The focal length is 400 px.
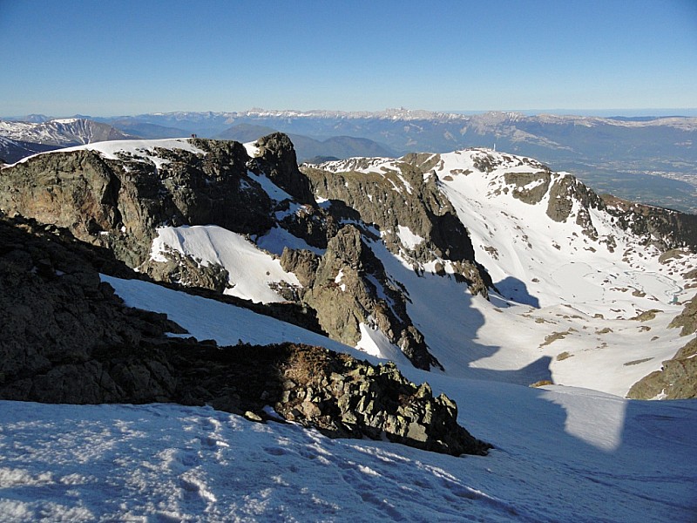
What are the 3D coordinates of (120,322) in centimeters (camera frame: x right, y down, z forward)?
(-761, 205, 1333)

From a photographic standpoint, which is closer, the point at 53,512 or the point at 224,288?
the point at 53,512

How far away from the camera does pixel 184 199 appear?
5781cm

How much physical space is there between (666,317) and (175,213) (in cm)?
9069

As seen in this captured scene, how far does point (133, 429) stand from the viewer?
28.6ft

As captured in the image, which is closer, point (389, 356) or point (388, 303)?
point (389, 356)

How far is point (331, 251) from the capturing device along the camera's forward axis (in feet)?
201

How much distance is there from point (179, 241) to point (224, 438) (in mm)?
50324

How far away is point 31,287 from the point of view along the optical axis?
441 inches

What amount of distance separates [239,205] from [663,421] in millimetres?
58130

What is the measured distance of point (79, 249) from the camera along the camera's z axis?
2345 cm

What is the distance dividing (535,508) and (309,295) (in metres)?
48.7

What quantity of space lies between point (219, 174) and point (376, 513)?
213 feet

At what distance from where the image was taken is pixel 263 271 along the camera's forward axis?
5650 cm

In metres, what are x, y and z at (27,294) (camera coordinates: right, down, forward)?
(-8.74, 0.89, 10.86)

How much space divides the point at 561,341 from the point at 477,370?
1994 centimetres

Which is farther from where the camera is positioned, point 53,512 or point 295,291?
point 295,291

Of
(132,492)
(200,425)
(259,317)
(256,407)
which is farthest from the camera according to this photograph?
(259,317)

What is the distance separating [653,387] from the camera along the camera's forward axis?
39.8m

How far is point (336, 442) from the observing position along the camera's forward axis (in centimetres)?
1087

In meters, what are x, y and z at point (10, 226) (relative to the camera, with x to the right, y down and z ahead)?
(-16.45, -1.72, 19.44)

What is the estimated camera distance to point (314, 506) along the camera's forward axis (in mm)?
7387

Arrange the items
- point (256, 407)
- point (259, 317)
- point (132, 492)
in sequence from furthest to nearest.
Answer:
point (259, 317), point (256, 407), point (132, 492)
